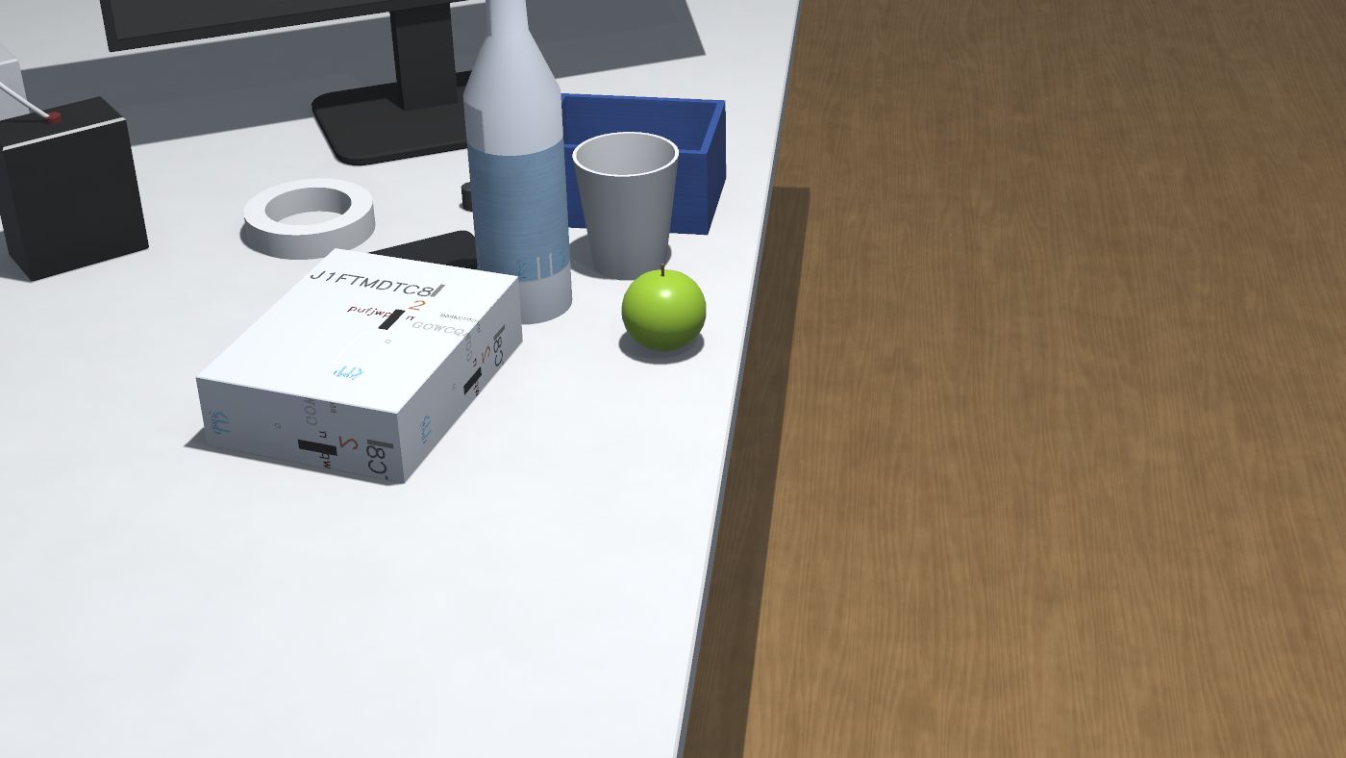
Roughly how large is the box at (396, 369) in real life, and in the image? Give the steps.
Actual span: about 19.2 cm
Endpoints: (231, 344), (486, 383)
Span in pixels = sqrt((486 - 231)^2 + (383 - 344)^2) = 258 px
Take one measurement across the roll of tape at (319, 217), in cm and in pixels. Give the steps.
Actual span: about 11.0 cm
Endpoints: (246, 227), (373, 211)
Span in pixels = sqrt((373 - 246)^2 + (227 - 211)^2) = 128 px
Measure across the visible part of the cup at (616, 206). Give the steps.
Actual span: about 7.5 cm
Endpoints: (584, 213), (673, 196)
Span in pixels = sqrt((673 - 584)^2 + (213 - 196)^2) = 91 px
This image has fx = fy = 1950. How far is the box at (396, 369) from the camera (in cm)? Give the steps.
Depth = focal length * actual span / span in pixels = 1950 * 19.2 / 258 = 145.1 cm
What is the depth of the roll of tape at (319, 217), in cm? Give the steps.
Depth = focal length * actual span / span in pixels = 1950 * 11.0 / 128 = 167.6 cm
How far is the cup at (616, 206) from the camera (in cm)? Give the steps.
Depth = focal length * actual span / span in pixels = 1950 * 7.5 / 91 = 160.7 cm
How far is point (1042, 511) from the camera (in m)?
2.879
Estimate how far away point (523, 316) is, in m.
1.581
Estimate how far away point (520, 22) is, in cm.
148.0
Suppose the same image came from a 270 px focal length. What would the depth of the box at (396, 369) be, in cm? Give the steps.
Depth = focal length * actual span / span in pixels = 270 * 19.2 / 258 = 20.1 cm
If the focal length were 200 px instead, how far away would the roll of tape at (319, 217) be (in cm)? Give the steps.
Depth = focal length * actual span / span in pixels = 200 * 11.0 / 128 = 17.2 cm
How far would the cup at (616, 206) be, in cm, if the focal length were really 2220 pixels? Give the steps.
Depth = focal length * actual span / span in pixels = 2220 * 7.5 / 91 = 183.0 cm
